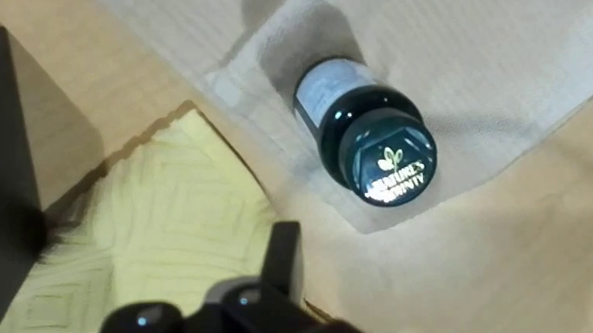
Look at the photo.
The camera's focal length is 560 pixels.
the large yellow cloth seen at <162, 218> z distance from camera (cm) = 33.1
pixel of the cream cloth = <472, 24>
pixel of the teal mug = Not in frame.
